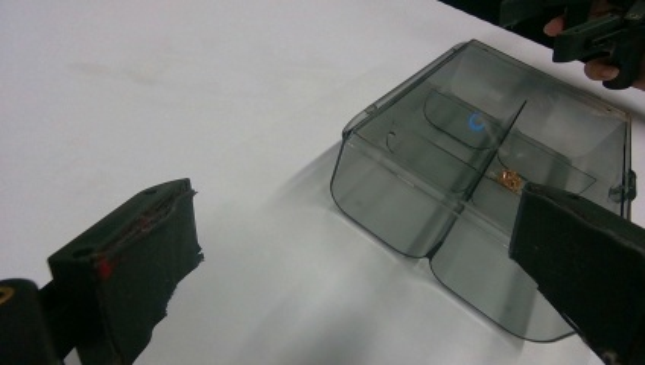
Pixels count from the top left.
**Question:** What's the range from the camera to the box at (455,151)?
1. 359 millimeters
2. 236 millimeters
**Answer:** 2

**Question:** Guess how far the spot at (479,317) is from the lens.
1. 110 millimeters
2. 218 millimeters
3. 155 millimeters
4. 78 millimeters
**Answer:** 3

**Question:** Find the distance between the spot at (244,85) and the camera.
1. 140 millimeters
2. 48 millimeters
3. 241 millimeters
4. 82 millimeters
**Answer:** 3

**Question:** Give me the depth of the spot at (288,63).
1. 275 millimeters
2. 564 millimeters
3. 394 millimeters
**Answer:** 1

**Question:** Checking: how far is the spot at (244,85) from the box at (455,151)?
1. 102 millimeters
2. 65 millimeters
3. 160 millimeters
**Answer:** 3

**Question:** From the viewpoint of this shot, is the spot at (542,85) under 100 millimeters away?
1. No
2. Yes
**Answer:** 1

